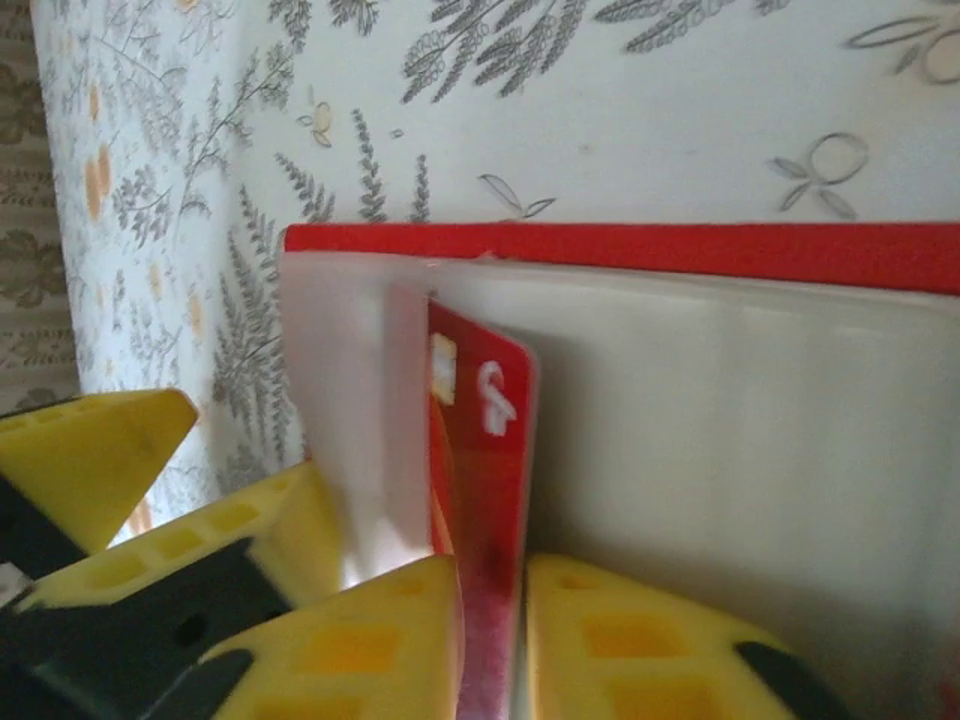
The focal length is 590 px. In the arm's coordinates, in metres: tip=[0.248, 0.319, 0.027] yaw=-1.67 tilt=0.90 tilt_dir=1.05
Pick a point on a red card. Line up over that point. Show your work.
Red card: at (485, 374)
Going straight down, the gripper lands at: (510, 574)
Error right in the image ~ -0.004 m
Error up in the image ~ 0.033 m
Image right, in the arm's axes = (cos(yaw), sin(yaw)) = (cos(-1.67), sin(-1.67)) = (-0.099, -0.995)
Image up, in the arm's axes = (-sin(yaw), cos(yaw)) = (0.995, -0.099)
Move = error right * image right + error up * image up = -0.004 * (-0.099, -0.995) + 0.033 * (0.995, -0.099) = (0.033, 0.001) m
Goal = tip + move = (0.248, 0.319) + (0.033, 0.001) = (0.281, 0.320) m
Distance to move = sqrt(0.033**2 + 0.001**2) = 0.033 m
Lined up before moving (within 0.02 m)? 0.033 >= 0.02, so no
